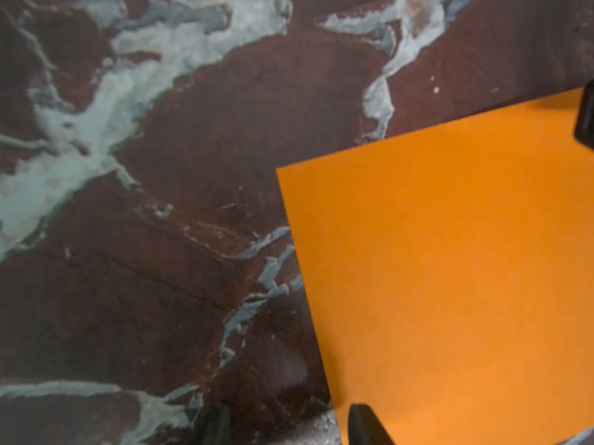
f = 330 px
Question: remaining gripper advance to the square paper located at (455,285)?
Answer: About 2.8 cm.

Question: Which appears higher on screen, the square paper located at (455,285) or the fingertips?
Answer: The square paper located at (455,285).

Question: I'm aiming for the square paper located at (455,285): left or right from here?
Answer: Right.

